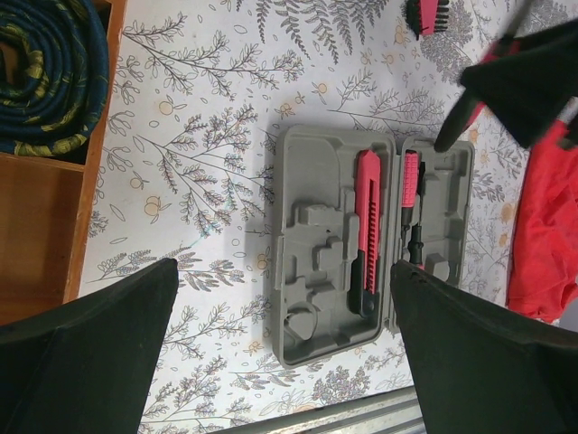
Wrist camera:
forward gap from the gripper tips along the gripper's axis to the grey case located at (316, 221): 10.8 centimeters
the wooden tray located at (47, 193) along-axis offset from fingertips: 6.3 centimeters
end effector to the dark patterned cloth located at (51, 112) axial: 7.0 centimeters
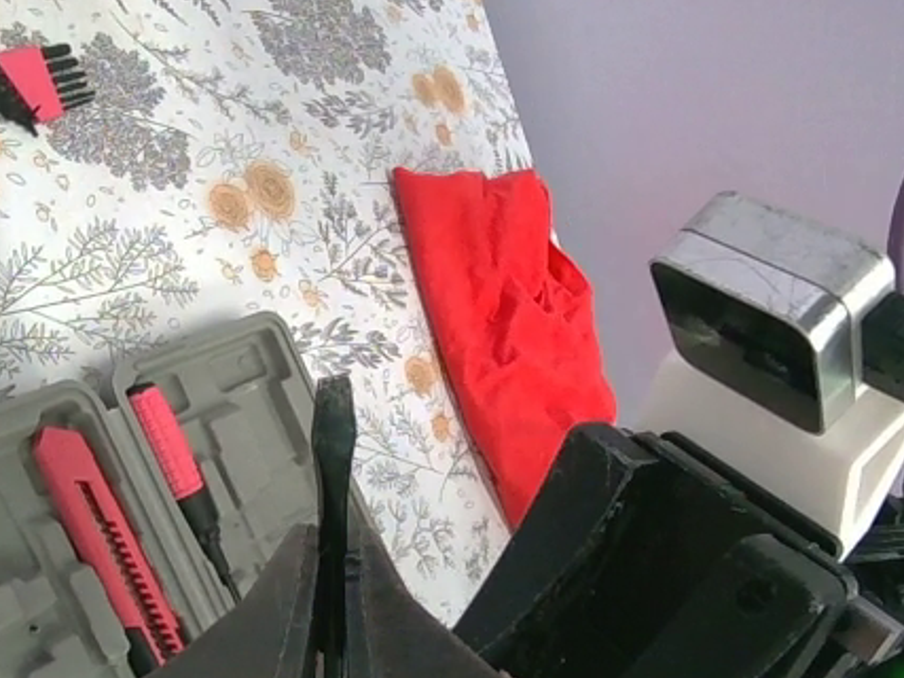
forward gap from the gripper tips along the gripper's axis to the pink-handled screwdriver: 17.0 centimeters
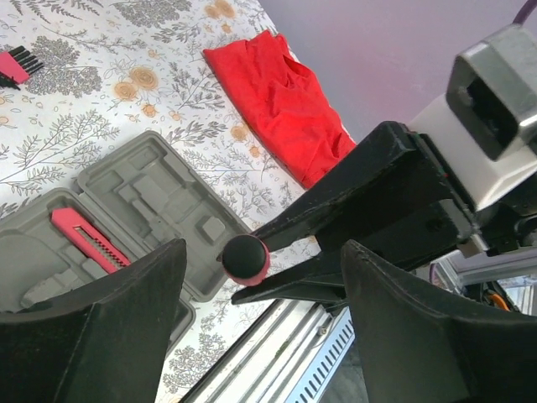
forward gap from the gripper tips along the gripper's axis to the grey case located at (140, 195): 17.4 centimeters
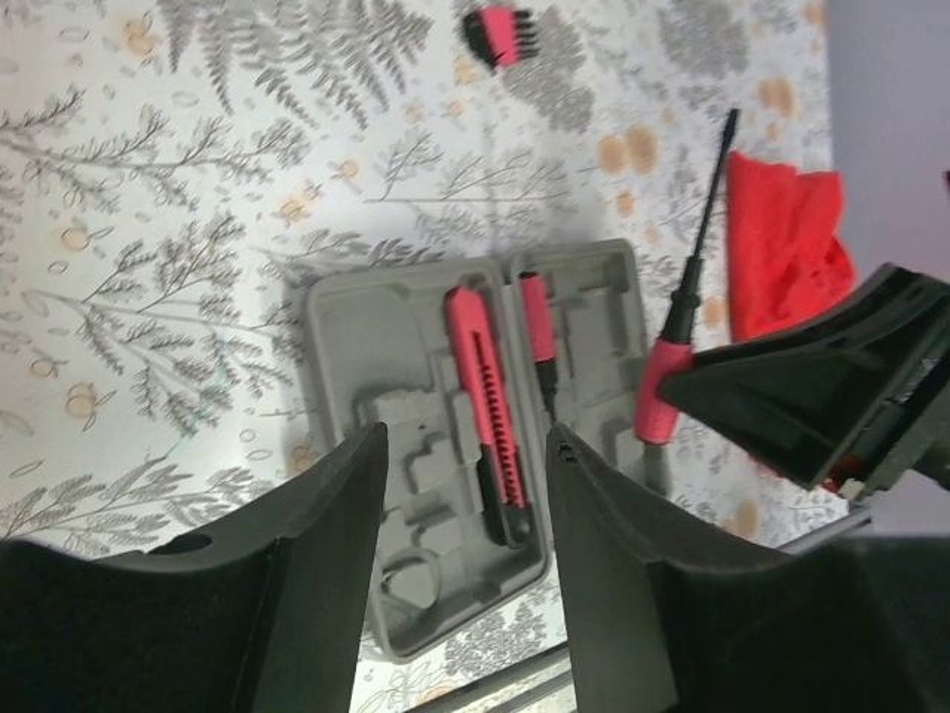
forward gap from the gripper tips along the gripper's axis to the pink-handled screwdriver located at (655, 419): 8.3 centimeters
